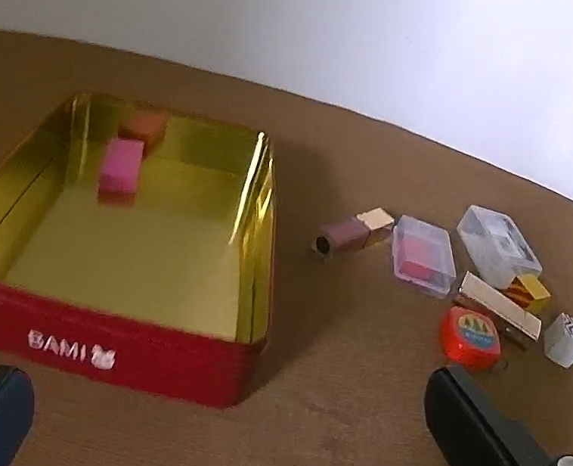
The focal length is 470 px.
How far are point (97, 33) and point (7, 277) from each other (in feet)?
1.39

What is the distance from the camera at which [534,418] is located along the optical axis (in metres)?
0.32

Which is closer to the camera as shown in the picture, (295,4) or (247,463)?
(247,463)

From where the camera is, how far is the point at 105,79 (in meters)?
0.51

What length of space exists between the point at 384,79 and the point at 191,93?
0.815ft

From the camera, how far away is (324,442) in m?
0.26

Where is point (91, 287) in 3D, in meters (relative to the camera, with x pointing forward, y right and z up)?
(0.282, -0.126, -0.035)

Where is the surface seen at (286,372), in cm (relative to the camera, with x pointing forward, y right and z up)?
(29.0, 0.1, -8.9)

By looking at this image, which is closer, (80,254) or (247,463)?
(247,463)

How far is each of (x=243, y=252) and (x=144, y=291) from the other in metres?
0.08

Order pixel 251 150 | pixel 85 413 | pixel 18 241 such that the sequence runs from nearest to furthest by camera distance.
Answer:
pixel 85 413
pixel 18 241
pixel 251 150

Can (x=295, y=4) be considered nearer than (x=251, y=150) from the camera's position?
No

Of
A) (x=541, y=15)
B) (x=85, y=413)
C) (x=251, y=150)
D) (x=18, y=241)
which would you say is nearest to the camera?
(x=85, y=413)

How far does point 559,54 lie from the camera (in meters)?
0.53

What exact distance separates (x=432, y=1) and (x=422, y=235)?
1.009 feet

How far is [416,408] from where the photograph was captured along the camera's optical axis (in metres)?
0.30

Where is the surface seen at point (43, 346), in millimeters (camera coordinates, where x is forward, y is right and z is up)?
(208, -121, -58)

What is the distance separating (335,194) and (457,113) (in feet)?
0.84

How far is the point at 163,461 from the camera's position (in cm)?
21.6

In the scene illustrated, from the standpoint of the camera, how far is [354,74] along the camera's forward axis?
579 mm

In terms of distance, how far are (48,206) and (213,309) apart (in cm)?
15.0

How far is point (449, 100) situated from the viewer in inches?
23.25

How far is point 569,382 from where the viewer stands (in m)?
0.37
